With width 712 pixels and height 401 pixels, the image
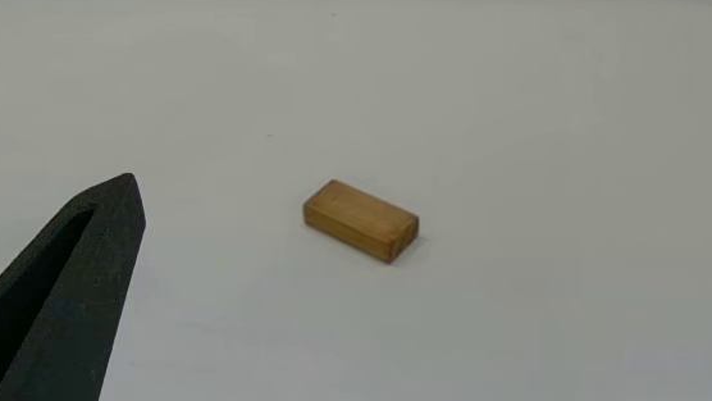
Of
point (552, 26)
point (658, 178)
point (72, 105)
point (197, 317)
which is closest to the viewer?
point (197, 317)

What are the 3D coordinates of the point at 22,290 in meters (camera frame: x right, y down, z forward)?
(-0.039, 0.011, 0.097)

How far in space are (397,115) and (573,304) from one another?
196 millimetres

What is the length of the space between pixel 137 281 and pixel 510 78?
302mm

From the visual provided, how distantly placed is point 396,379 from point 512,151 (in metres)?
0.197

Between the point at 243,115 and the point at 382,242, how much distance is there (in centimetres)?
17.6

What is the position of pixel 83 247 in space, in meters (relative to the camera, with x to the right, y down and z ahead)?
(-0.034, 0.006, 0.104)

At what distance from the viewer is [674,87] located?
57.5cm

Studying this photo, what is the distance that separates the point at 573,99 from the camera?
56.5 cm

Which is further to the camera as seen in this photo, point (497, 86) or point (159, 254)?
point (497, 86)

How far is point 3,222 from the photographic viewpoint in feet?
1.564

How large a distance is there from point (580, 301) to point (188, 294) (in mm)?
199

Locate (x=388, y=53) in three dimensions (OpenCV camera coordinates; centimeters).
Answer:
(2.5, -11.0, 62.5)

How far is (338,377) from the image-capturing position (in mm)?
379

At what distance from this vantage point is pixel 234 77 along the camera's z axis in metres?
0.603

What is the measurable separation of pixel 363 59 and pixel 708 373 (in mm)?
345

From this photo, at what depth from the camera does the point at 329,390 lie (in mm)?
372

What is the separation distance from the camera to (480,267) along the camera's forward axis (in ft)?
1.424

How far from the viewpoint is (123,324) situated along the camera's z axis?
0.403 m

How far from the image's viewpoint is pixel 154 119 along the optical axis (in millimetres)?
559

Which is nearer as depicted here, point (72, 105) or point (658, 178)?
point (658, 178)

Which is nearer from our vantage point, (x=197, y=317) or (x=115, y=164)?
(x=197, y=317)

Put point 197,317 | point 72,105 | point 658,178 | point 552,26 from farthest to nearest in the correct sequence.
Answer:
point 552,26
point 72,105
point 658,178
point 197,317
